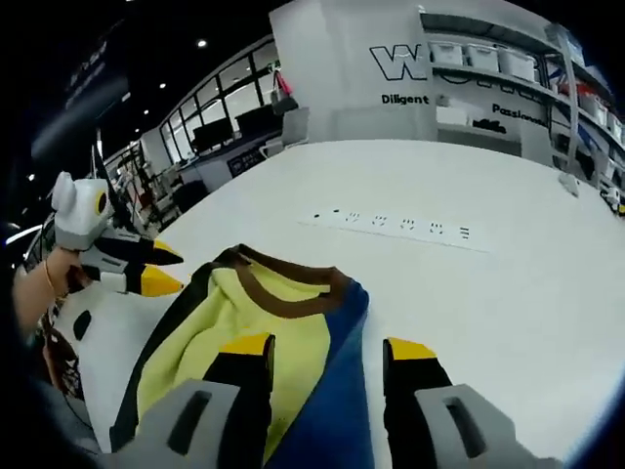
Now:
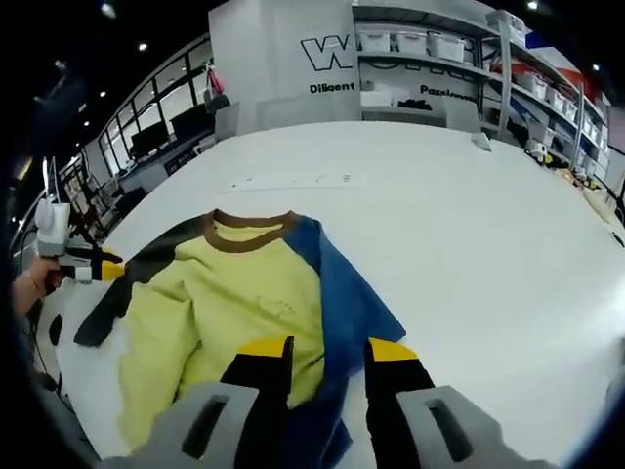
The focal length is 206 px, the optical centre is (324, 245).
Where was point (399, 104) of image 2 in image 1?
[474, 123]
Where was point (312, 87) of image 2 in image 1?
[384, 97]
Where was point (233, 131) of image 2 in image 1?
[302, 137]
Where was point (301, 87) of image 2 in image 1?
[373, 96]
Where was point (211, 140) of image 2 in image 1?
[278, 142]
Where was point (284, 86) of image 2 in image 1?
[355, 94]
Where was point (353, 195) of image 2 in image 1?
[476, 266]
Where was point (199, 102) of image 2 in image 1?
[266, 102]
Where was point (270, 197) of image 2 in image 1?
[369, 248]
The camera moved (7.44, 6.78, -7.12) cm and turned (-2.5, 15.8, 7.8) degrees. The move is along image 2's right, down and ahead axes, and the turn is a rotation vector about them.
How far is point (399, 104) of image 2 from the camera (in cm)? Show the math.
In image 1: (474, 123)
Lens distortion: too large to triangulate
Depth ≈ 150.6 cm
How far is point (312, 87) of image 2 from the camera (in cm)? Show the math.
In image 1: (384, 97)
Lens distortion: too large to triangulate
Depth ≈ 190.6 cm
